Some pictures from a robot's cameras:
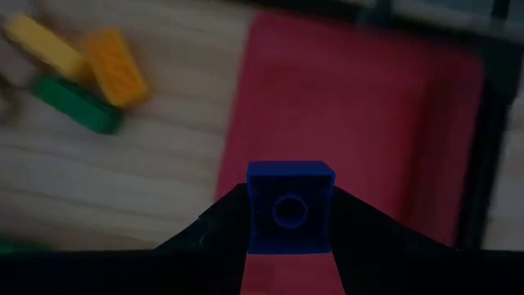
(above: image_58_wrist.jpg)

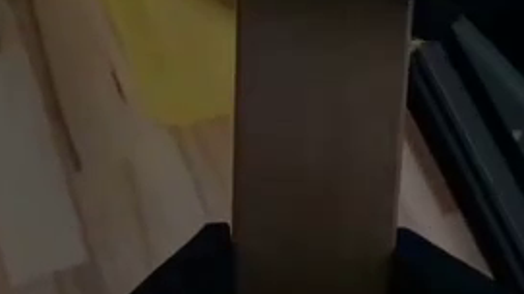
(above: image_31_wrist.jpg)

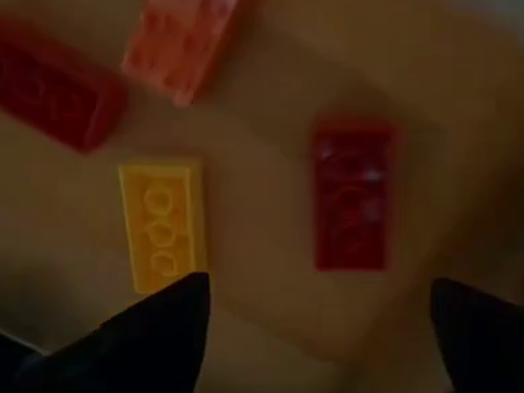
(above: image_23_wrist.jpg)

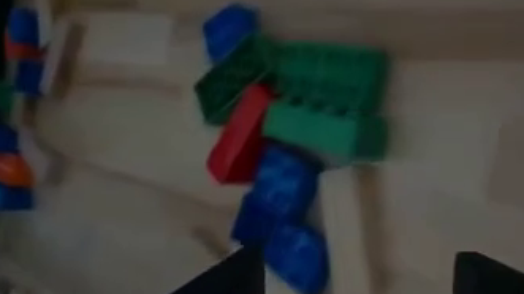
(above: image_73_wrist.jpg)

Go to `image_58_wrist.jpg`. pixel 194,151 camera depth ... 0.262 meters
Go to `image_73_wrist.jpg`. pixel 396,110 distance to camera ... 0.278 meters
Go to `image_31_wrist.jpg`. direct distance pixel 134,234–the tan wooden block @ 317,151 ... 0.273 meters
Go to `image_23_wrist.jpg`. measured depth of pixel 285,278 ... 0.227 meters
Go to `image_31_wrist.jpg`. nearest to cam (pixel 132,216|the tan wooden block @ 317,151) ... the tan wooden block @ 317,151
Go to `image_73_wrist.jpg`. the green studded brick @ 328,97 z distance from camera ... 0.283 meters
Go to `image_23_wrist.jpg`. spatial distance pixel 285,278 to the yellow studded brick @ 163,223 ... 0.070 meters
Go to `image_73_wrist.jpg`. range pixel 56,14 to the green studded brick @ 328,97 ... 0.360 meters
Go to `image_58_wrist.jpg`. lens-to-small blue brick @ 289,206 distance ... 0.099 meters
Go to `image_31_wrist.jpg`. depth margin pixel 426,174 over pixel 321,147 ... 0.353 meters
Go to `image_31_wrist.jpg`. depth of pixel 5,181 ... 0.337 meters
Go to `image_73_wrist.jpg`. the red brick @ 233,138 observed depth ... 0.317 meters
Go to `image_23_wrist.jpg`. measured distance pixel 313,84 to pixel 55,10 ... 0.118 meters
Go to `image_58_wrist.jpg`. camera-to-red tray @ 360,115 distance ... 0.267 meters
